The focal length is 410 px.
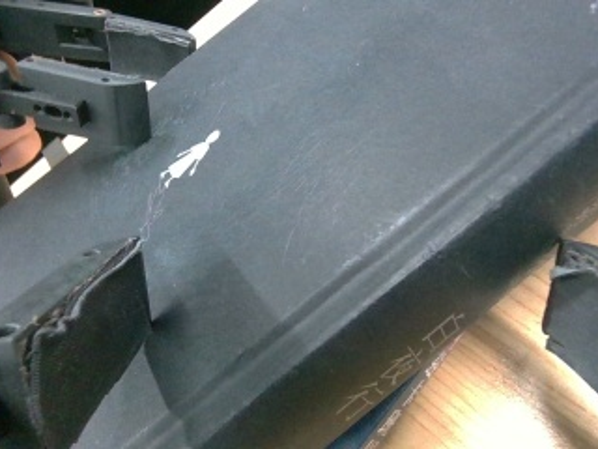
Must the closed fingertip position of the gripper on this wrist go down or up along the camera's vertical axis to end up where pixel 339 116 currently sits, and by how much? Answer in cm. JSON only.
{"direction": "up", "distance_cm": 3.2}

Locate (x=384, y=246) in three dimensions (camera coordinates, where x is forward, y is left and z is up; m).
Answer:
(0.071, -0.015, -0.004)

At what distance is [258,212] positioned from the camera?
0.296ft

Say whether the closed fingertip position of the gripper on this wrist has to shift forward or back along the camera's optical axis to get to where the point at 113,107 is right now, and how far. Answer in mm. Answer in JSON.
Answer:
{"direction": "forward", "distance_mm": 23}

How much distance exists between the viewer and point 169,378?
0.255ft

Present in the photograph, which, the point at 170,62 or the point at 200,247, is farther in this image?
the point at 170,62

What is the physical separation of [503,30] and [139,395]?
107mm

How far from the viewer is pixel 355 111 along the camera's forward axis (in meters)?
0.094

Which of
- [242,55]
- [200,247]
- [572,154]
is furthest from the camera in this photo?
[242,55]

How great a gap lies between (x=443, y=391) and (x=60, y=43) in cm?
20.9

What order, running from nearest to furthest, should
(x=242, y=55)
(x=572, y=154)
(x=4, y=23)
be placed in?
1. (x=572, y=154)
2. (x=242, y=55)
3. (x=4, y=23)

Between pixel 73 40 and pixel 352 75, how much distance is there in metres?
0.148

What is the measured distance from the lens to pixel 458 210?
68mm

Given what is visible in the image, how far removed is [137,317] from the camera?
0.258 ft

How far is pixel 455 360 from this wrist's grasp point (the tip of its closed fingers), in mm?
55

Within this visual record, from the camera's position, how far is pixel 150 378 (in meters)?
0.080

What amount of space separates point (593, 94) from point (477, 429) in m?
0.093

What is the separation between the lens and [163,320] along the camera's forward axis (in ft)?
0.283

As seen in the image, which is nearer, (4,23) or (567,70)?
(567,70)

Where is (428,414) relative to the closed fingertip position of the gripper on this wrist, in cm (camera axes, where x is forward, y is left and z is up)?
(1.0, -2.8, -5.1)

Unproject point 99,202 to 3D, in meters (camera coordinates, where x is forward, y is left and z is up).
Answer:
(0.136, 0.066, 0.007)

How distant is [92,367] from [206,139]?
0.238ft

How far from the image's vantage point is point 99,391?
0.068 metres

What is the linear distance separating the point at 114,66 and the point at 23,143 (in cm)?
6.0

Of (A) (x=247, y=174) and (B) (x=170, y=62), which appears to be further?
(B) (x=170, y=62)

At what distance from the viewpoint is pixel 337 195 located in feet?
0.270

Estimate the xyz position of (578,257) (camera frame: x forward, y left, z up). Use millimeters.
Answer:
(68, -48, -6)
